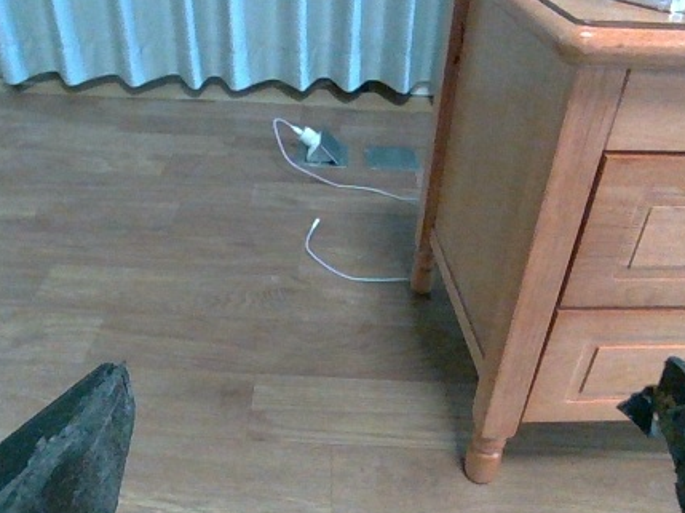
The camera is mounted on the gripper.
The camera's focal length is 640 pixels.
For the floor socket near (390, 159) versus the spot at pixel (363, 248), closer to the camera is the spot at pixel (363, 248).
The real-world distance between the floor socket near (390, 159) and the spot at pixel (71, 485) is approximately 141.4 cm.
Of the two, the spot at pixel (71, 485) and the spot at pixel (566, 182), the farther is the spot at pixel (566, 182).
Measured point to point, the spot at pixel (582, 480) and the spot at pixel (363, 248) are 54.2 cm apart.
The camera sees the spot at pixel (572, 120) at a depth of 46.6 cm.
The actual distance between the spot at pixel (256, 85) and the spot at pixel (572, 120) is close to 140.7 cm.
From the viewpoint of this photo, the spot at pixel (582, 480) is 73.5 cm away.
